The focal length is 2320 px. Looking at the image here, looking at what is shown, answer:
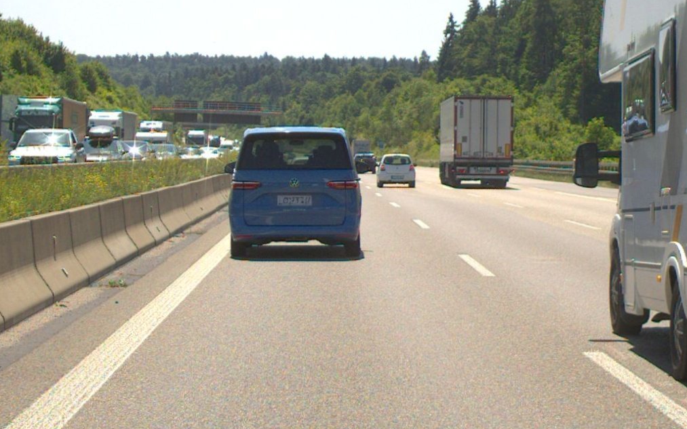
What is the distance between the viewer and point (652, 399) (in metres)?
14.1

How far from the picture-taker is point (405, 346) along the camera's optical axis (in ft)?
57.6

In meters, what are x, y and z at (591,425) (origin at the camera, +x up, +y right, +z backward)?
(-1.14, 1.36, -12.71)

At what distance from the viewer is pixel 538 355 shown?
1693 centimetres

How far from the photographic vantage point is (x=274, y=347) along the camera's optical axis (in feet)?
57.1

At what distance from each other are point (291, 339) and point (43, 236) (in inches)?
193

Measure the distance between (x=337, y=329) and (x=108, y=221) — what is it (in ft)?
32.7

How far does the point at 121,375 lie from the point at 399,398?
88.2 inches

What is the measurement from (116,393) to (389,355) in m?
3.14

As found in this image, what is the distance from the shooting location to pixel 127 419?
12.9m

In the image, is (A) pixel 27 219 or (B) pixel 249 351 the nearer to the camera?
(B) pixel 249 351

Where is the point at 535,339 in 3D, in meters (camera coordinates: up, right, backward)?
(-0.98, 1.52, -18.38)

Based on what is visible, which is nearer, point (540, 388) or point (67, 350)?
point (540, 388)

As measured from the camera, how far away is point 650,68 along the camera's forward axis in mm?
17655

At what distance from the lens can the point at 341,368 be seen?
52.5ft

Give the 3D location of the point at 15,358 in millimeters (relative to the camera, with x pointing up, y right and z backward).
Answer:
(-1036, -2365, -16787)

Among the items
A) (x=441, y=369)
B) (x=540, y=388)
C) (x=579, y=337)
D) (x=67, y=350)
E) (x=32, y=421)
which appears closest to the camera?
(x=32, y=421)

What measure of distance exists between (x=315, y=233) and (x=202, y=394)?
16965mm

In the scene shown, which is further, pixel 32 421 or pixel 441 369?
pixel 441 369

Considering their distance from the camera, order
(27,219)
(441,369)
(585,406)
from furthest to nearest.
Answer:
(27,219) > (441,369) > (585,406)

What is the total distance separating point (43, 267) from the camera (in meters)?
22.1

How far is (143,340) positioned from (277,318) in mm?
2708

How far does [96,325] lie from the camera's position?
63.7ft
